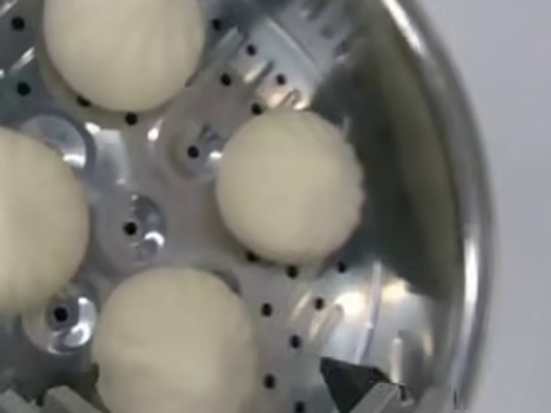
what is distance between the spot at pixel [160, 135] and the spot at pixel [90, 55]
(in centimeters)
5 centimeters.
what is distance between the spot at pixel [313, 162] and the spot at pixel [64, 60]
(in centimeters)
12 centimeters.
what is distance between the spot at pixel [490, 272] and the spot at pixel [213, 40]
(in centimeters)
17 centimeters.
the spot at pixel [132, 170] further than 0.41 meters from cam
No.
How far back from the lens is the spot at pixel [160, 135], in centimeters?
27 centimeters.
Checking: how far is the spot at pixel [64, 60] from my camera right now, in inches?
9 inches.
